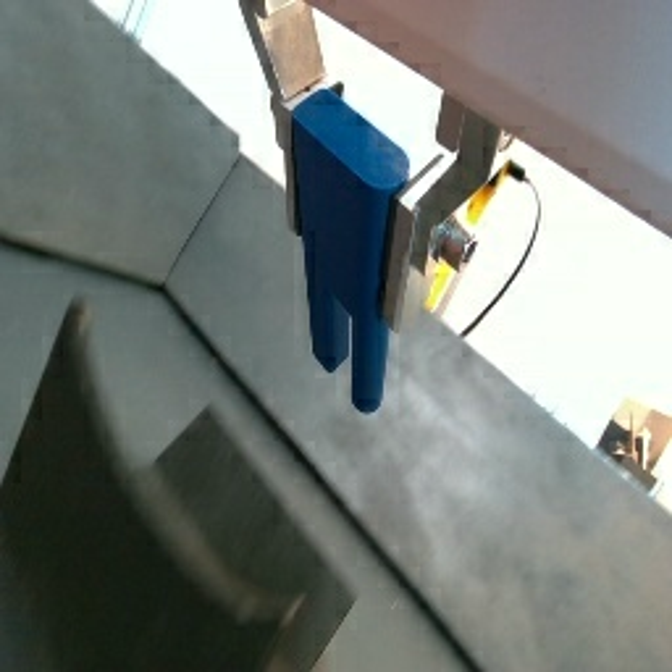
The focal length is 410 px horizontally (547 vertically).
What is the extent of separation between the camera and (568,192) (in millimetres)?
506

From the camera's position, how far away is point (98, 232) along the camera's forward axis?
1.259ft

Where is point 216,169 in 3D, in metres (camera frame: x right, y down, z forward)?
(-0.148, -0.169, 0.545)

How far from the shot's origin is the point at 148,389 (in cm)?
29.9

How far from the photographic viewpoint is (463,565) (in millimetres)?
319

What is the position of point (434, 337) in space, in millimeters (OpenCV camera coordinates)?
(113, -1, 438)

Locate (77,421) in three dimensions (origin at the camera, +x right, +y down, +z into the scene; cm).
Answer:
(-9.0, 2.2, 14.7)

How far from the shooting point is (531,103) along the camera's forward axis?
0.067 m

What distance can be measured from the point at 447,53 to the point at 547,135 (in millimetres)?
21

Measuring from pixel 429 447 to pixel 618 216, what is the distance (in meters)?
0.329

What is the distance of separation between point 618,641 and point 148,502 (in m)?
0.344

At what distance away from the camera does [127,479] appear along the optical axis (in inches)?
5.30

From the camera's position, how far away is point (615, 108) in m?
0.061

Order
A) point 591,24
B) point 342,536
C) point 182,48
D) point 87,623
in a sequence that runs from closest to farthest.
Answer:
point 591,24 < point 87,623 < point 342,536 < point 182,48

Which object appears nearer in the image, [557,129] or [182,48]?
[557,129]

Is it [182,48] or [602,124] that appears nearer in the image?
[602,124]

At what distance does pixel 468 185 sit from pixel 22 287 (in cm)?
32.0

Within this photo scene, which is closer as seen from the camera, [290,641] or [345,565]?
[290,641]

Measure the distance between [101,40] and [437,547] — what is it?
0.473 metres

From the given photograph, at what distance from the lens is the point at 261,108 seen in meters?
0.692

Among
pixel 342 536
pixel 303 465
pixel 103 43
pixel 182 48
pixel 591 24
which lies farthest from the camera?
pixel 182 48

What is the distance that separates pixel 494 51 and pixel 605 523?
0.378 meters

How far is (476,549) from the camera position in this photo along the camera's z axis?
1.067 feet
